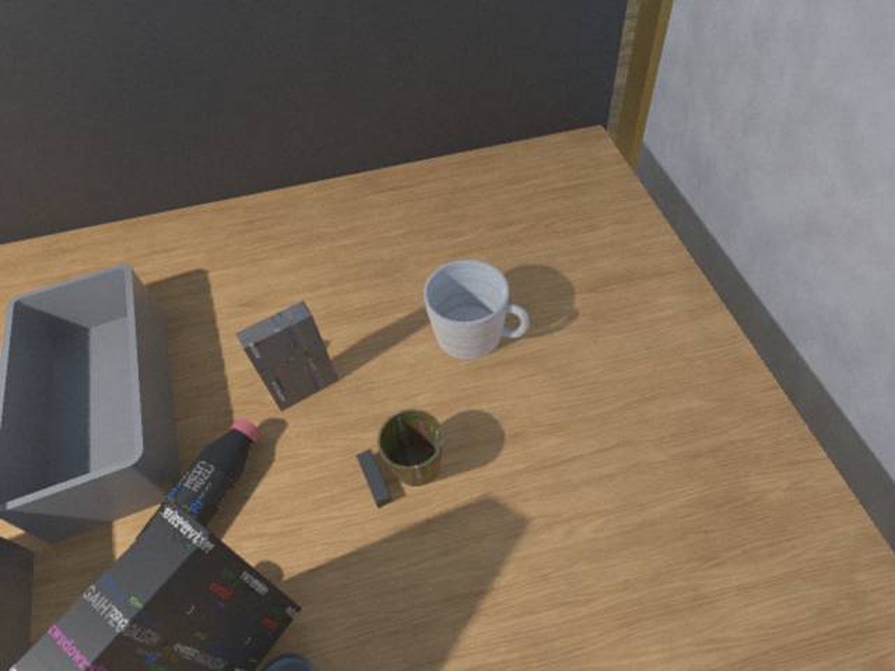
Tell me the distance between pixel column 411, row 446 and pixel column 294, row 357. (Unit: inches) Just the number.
6.3
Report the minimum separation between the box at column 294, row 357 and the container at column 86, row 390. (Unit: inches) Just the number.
4.5
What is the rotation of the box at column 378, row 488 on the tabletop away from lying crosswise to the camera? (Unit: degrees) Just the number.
65
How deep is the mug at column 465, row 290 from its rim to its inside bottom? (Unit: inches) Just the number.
2.9
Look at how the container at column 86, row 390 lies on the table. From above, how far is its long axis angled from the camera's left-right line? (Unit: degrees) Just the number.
69
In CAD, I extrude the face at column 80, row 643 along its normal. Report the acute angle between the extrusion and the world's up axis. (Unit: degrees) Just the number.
0
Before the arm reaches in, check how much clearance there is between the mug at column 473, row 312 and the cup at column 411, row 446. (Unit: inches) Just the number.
4.1
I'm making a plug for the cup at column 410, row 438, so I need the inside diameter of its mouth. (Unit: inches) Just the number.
2.4
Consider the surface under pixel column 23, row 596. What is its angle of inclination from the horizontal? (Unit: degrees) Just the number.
90
